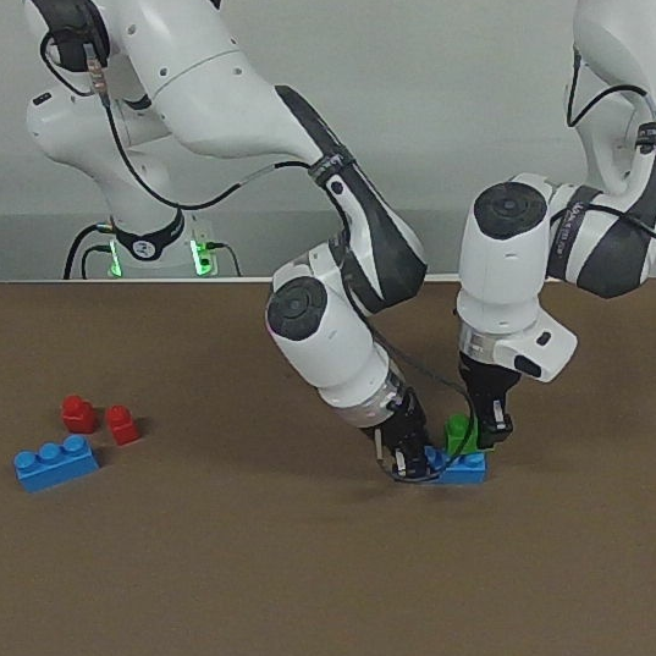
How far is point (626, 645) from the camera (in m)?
0.893
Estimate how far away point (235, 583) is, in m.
0.930
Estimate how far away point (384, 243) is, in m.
0.792
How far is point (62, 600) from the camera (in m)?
0.912
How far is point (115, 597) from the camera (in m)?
0.917
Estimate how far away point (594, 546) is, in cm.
96.8
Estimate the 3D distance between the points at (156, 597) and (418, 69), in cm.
125.1
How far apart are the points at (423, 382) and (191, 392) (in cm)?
34.3
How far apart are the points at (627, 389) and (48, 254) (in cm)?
155.0
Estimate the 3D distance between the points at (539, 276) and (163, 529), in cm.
57.2
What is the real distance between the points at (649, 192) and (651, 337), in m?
0.466
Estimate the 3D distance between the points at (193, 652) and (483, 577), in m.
0.361
